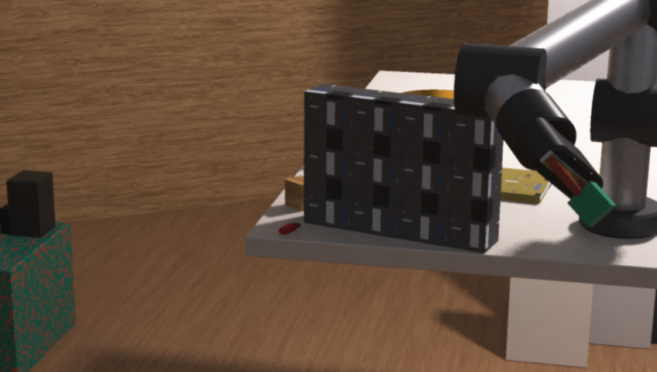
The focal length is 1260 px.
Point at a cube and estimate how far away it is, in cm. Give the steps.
Position in the image: (591, 204)
Edge pixels: (579, 215), (604, 192)
Span in pixels = √((604 - 579)² + (215 - 192)²) = 34 px
Physical span ≈ 3.6 cm
Distance = focal length × physical span / span in pixels = 1260 × 3.6 / 34 = 133.4 cm
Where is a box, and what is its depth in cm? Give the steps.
Position in the image: (400, 167)
Edge pixels: (304, 156), (501, 179)
Span in pixels = √((501 - 304)² + (179 - 156)²) = 198 px
Physical span ≈ 28.6 cm
Distance = focal length × physical span / span in pixels = 1260 × 28.6 / 198 = 182.0 cm
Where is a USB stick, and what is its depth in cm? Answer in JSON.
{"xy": [289, 228], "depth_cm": 178.8}
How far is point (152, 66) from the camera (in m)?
4.460
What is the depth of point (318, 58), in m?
4.696
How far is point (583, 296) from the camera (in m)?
3.324
